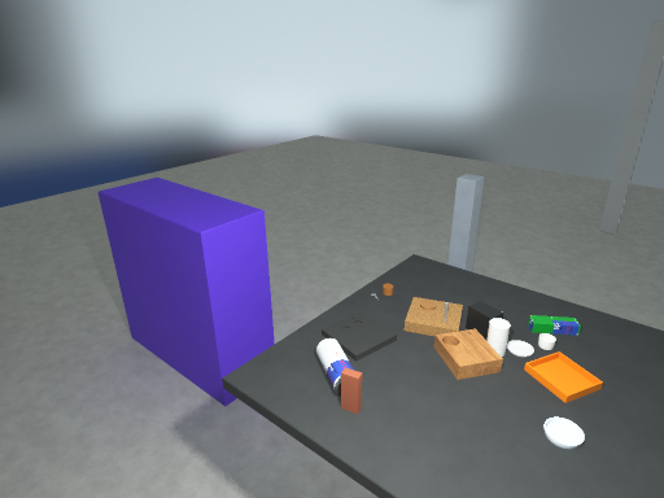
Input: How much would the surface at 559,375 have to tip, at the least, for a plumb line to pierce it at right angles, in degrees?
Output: 1 degree
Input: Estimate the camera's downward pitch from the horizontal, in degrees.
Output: 25 degrees
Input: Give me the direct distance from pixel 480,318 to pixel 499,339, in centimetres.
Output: 8.3 cm
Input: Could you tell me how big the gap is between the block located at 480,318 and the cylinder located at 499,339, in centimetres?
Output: 1.5 cm
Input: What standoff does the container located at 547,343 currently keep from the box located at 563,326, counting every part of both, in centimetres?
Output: 3.2 cm
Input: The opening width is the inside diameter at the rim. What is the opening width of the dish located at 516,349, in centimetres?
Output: 5.4 cm
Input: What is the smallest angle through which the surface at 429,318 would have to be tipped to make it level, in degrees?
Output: 1 degree
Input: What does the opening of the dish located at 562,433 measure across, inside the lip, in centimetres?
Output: 5.9 cm
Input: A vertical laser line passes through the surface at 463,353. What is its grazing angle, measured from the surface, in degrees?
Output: 90 degrees
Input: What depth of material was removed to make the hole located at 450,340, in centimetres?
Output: 2.4 cm
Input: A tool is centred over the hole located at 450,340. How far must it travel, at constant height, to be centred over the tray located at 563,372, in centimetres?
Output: 22.8 cm
